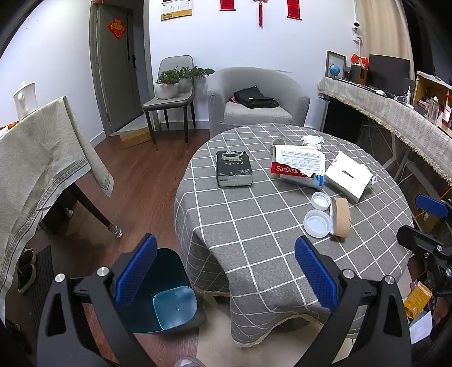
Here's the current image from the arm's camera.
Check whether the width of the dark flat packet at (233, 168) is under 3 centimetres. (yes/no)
No.
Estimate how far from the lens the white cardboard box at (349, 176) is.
About 23.3 centimetres.
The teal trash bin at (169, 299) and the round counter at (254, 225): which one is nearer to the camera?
The round counter.
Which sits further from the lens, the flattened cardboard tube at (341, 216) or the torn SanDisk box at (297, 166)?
The torn SanDisk box.
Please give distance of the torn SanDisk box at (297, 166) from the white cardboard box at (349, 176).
About 10.5 centimetres.
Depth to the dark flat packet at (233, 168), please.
About 26.2 centimetres.
